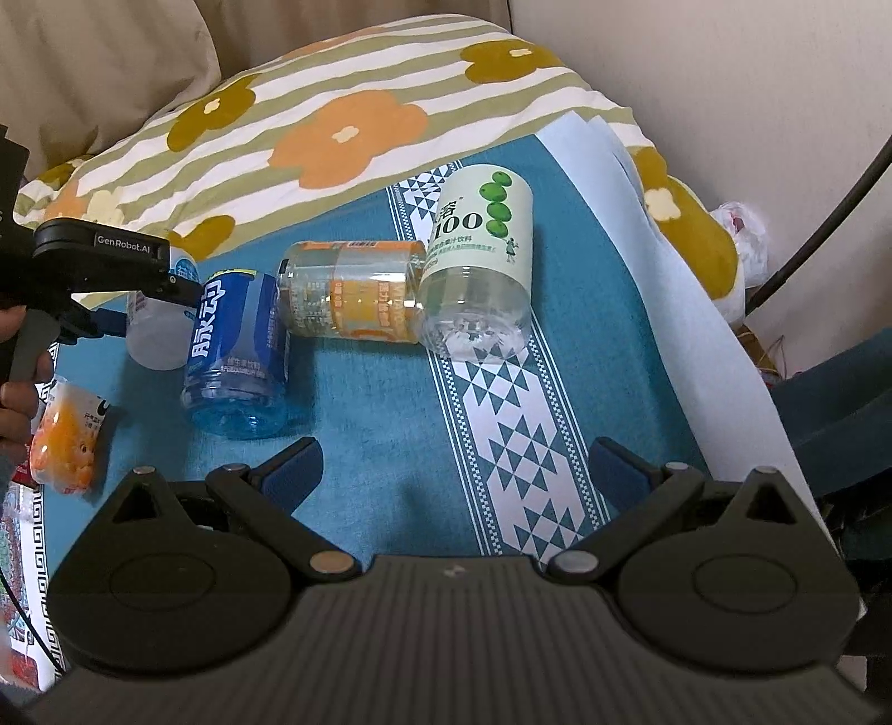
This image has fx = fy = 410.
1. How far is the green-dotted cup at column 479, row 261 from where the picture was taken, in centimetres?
roughly 19.5 centimetres
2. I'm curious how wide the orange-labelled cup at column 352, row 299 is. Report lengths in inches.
roughly 2.1 inches
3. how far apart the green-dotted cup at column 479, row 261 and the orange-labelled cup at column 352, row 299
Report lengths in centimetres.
roughly 6.7 centimetres
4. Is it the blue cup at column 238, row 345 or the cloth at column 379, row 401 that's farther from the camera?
the cloth
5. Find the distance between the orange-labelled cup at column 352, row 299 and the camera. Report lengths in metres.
roughly 0.207 metres
